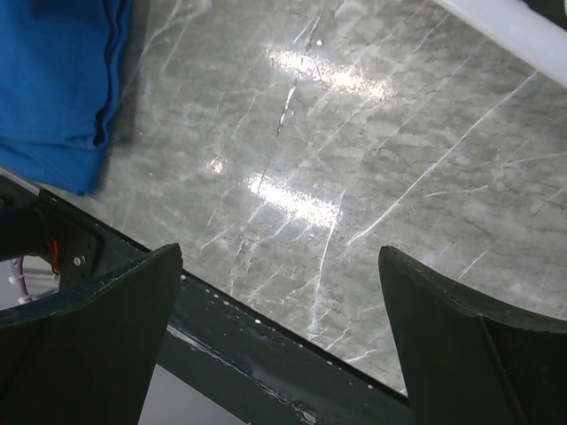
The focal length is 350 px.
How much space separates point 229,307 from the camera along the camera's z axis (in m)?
0.36

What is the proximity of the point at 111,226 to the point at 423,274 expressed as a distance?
0.39 meters

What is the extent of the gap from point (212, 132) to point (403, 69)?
0.599ft

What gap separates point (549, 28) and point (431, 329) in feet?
0.50

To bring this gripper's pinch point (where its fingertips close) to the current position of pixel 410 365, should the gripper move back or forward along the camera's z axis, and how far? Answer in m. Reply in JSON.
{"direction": "back", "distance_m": 0.039}

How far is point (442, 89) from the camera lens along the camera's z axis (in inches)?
10.43

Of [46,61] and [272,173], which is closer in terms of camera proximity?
[272,173]

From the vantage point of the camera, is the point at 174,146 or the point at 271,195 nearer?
the point at 271,195

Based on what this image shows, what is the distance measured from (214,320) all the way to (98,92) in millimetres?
264

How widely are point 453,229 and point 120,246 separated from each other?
35.2 cm

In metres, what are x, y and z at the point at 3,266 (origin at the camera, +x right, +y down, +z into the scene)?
(-0.403, 0.079, 0.483)

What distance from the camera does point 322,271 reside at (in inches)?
12.60

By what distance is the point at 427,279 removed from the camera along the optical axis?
0.10m

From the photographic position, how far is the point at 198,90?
1.116 ft

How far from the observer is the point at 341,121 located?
0.29m

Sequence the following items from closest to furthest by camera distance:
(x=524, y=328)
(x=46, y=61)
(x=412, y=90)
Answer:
1. (x=524, y=328)
2. (x=412, y=90)
3. (x=46, y=61)

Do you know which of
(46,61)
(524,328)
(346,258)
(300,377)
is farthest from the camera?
(46,61)

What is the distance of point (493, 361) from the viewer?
2.54 inches

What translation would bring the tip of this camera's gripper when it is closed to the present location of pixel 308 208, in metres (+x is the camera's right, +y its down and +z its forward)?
(0.022, -0.020, 0.167)

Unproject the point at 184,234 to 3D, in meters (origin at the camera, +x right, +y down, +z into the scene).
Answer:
(-0.112, 0.025, 0.370)

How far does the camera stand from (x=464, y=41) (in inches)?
10.06

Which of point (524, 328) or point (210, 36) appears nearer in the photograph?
point (524, 328)

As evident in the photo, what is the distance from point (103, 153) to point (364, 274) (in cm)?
30.8

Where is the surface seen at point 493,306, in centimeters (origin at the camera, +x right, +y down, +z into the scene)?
(4.8, 2.3, 8.2)

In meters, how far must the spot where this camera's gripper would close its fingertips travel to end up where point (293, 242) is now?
0.18

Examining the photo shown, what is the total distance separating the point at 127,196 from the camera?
391 millimetres

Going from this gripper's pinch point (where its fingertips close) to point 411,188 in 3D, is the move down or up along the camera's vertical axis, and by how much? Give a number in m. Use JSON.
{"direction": "up", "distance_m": 0.037}
